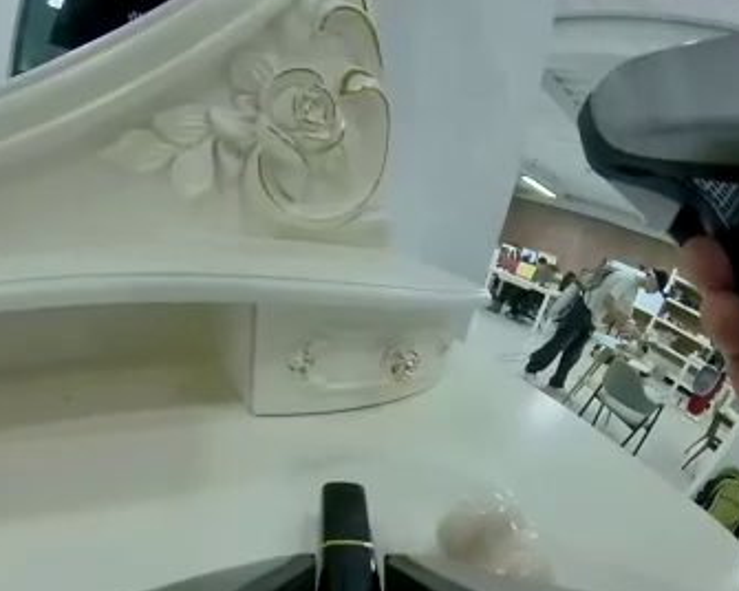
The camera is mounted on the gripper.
What depth would a depth sensor at the camera report for pixel (590, 539)? Answer: 13.9 cm
How far does pixel (442, 461) lie from the point of view of this shot? Answer: 18.1 cm
At what distance from the camera does pixel (486, 492) appear? Answer: 16.2 cm
